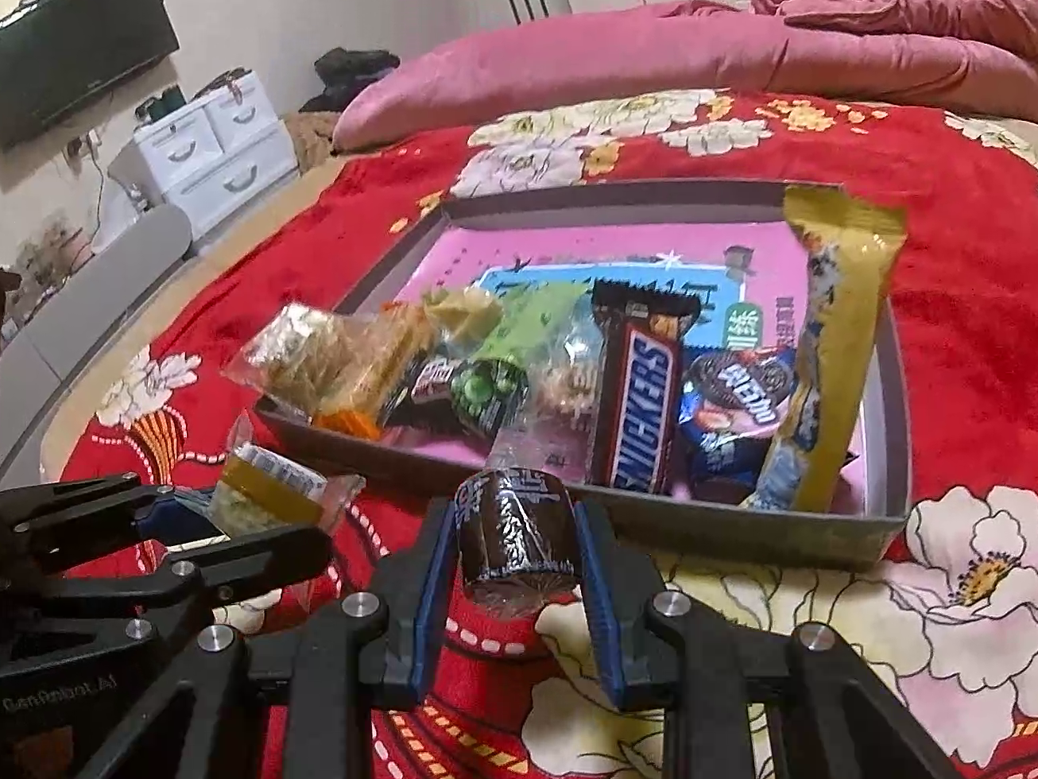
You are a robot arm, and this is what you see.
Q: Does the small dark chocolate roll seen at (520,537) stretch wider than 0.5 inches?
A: yep
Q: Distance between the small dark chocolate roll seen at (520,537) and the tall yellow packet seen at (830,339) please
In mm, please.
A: About 93 millimetres apart.
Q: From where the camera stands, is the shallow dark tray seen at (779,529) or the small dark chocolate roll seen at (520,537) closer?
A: The small dark chocolate roll.
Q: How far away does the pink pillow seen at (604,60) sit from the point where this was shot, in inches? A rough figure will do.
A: 22 inches, roughly.
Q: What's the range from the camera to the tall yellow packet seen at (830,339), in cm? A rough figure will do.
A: About 11 centimetres.
